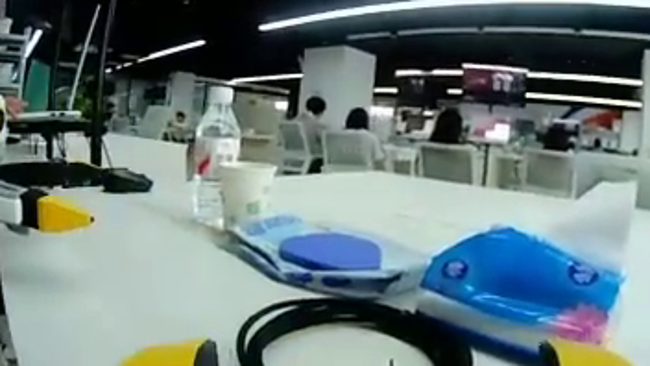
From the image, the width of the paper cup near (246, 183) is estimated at 0.054 m.
